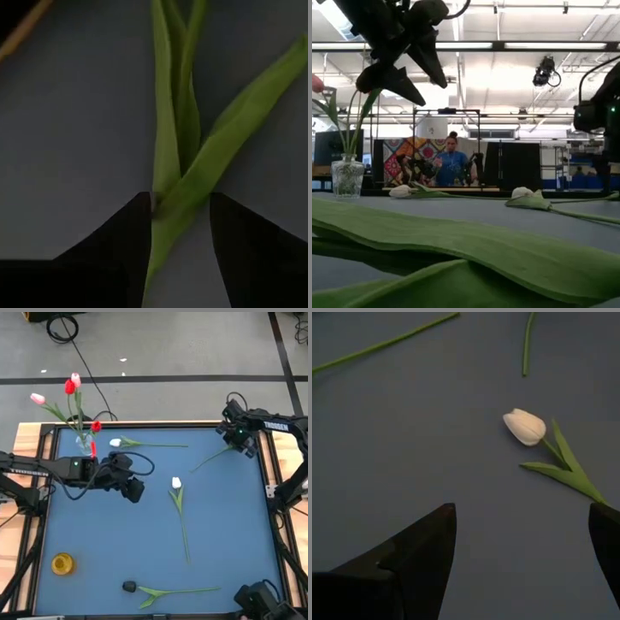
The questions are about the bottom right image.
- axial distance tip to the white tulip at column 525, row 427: 201 mm.
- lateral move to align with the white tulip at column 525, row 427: Right: 17 mm.
